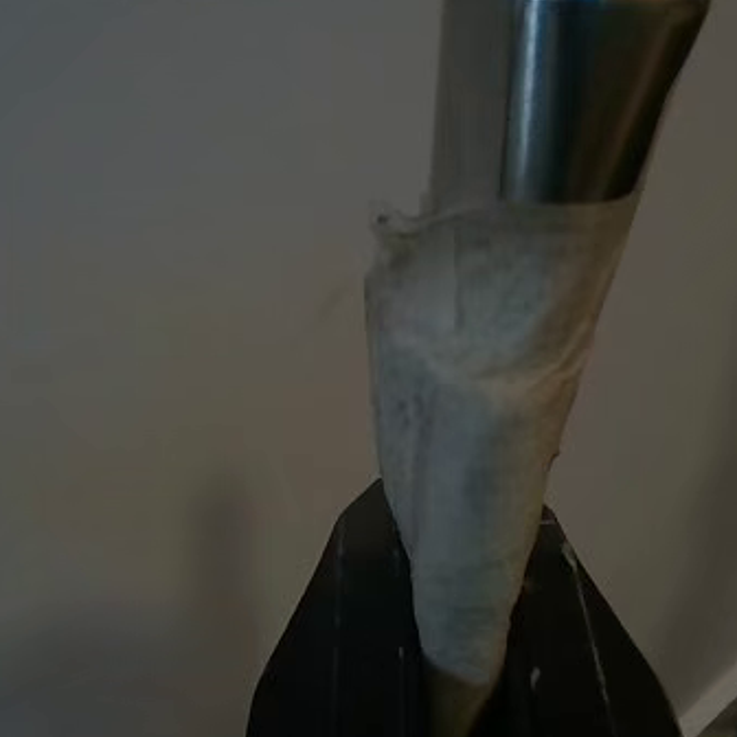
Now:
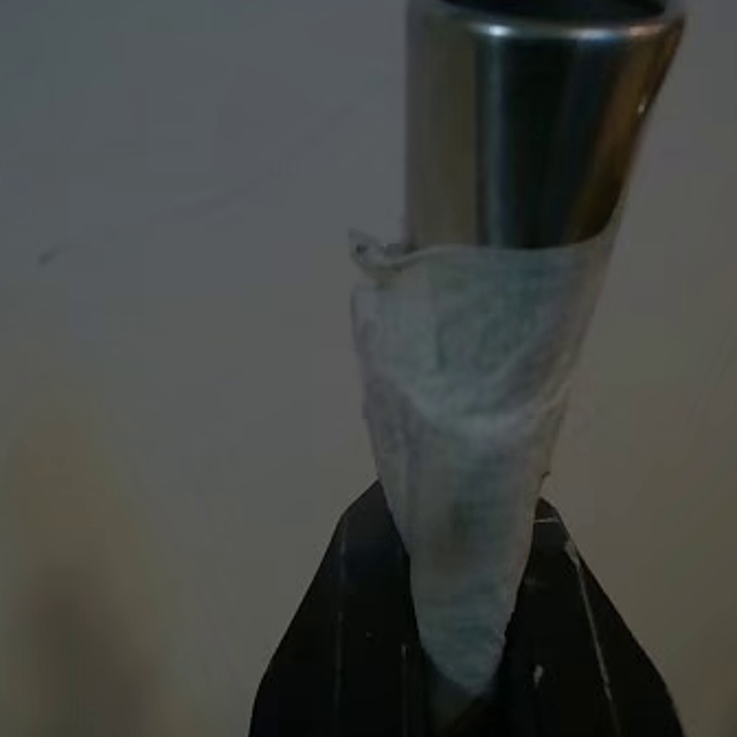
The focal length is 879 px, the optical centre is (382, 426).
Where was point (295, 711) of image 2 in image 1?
on the gripper
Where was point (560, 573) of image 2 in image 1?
on the gripper
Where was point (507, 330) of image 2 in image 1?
moved
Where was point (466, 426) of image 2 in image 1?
moved
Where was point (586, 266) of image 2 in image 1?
on the gripper
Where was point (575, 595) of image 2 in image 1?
on the gripper
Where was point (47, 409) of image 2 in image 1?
out of view
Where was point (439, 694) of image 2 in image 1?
on the gripper
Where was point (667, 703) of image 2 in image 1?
on the gripper
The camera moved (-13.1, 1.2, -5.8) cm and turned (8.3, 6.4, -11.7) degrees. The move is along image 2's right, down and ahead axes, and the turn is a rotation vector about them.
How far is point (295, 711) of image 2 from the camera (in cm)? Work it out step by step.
Match in image 1: it moves with the camera, so can't triangulate
Depth ≈ 6.9 cm
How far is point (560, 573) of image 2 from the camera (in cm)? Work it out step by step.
Match in image 1: it moves with the camera, so can't triangulate
Depth ≈ 8.0 cm
